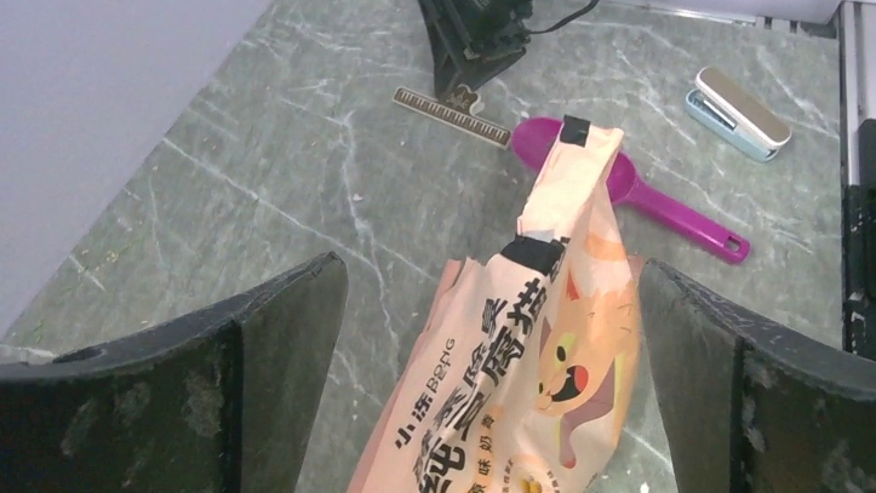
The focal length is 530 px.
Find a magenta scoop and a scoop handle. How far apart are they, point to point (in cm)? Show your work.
Magenta scoop: at (533, 138), depth: about 48.5 cm
Scoop handle: at (722, 244), depth: about 44.4 cm
Gap in the image plane: about 18.5 cm
Depth gap = 48.5 - 44.4 = 4.1 cm
Straight-line distance = sqrt(gap in the image plane^2 + depth gap^2) = sqrt(18.5^2 + 4.1^2) = 18.9 cm
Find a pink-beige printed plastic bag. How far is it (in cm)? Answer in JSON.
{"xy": [501, 420], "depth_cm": 28.6}
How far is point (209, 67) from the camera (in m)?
0.629
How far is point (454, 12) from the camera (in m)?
0.466
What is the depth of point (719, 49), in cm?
59.9
